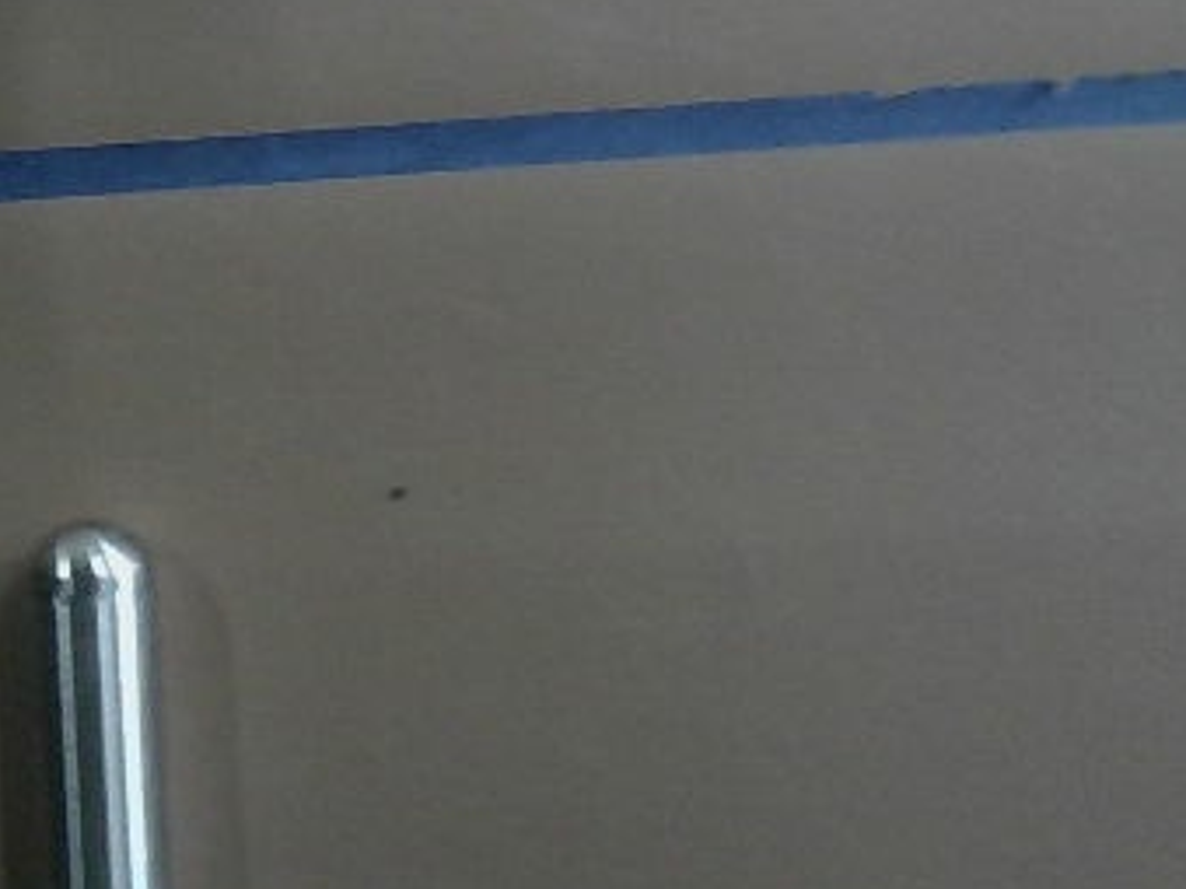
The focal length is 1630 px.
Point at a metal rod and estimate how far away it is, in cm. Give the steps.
Location: (99, 579)
Edges: (65, 843), (159, 838)
Size in the image = sqrt((159 - 65)**2 + (843 - 838)**2) = 94 px
Real size ~ 1.8 cm
Distance = focal length * real size / size in the image = 1630 * 1.8 / 94 = 31.2 cm
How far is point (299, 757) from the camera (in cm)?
32.5
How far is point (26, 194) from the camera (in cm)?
32.2
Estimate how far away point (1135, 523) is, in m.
0.312
